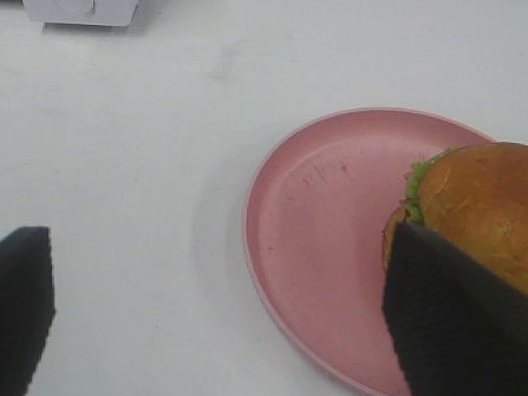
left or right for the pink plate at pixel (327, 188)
Right.
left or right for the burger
Right.
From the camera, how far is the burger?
0.297 meters.
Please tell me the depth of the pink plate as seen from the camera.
0.426 meters.
